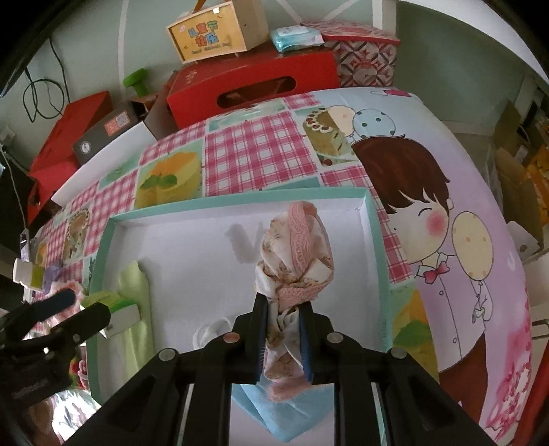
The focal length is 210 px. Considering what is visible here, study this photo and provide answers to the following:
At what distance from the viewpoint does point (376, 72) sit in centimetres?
34.4

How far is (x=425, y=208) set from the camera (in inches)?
6.37

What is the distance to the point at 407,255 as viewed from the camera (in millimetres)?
154

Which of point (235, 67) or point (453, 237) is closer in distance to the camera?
point (453, 237)

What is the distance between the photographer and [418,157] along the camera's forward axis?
0.181m

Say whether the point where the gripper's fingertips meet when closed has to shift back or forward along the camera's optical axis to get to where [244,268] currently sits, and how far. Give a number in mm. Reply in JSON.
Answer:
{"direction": "forward", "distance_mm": 47}

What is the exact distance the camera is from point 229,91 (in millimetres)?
310

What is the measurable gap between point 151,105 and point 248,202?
34.7cm

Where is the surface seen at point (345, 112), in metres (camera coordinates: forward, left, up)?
(0.233, -0.090, 0.173)

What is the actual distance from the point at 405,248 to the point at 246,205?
14.5 cm

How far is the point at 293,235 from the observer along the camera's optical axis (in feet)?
0.337

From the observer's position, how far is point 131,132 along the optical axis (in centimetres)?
28.6

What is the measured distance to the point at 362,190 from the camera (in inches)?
6.18

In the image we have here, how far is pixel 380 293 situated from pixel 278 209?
11.1 centimetres

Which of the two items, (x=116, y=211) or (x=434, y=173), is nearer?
(x=434, y=173)

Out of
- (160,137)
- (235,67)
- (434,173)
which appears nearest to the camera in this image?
(434,173)

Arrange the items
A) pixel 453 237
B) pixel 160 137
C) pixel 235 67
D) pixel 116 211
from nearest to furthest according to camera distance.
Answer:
pixel 453 237 → pixel 116 211 → pixel 235 67 → pixel 160 137

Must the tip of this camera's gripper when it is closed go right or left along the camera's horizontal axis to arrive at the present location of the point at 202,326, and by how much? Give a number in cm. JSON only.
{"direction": "left", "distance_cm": 6.6}

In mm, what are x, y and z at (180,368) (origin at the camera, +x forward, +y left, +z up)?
(60, 35, -46)

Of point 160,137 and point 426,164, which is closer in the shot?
point 426,164

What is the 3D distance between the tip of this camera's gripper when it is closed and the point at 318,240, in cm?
4.9

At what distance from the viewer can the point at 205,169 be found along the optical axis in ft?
0.769

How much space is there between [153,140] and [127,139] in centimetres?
5.8

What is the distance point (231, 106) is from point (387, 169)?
303 millimetres

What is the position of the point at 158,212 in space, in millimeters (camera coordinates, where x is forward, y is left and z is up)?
(195, 126, 31)

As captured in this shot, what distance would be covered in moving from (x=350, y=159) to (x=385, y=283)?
0.454 ft

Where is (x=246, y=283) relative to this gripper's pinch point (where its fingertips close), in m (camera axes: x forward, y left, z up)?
(0.042, 0.028, 0.002)
